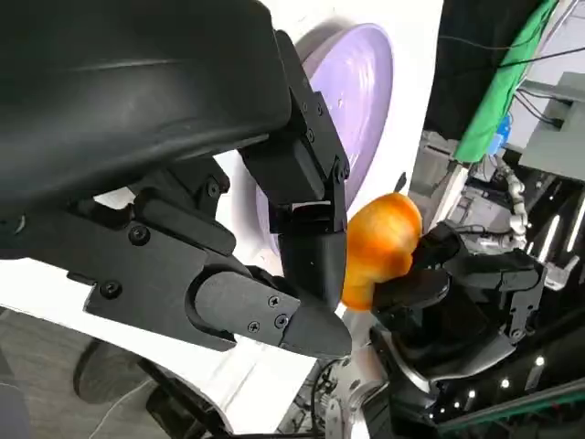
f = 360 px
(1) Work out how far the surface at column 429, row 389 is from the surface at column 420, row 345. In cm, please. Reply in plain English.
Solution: It comes to 3.0 cm.
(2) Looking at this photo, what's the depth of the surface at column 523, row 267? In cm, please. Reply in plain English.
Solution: Roughly 22.0 cm from the viewpoint.
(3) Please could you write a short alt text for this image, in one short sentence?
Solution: Black robot grippers near an orange object and a purple plate on a white table.
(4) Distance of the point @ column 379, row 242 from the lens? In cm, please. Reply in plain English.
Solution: It's 21.6 cm away.
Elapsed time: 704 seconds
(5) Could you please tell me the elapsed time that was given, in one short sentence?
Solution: The elapsed time given is 704 seconds.
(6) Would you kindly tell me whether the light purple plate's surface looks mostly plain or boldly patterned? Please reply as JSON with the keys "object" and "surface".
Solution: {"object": "plate", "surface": "mostly plain"}
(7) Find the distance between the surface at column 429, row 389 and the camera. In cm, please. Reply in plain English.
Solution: It's about 23.8 cm away.
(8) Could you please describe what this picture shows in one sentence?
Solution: A black robotic gripper is seen close up over a white surface with a light purple plate, next to an orange object and another black gripper, with a cluttered workspace in the background.
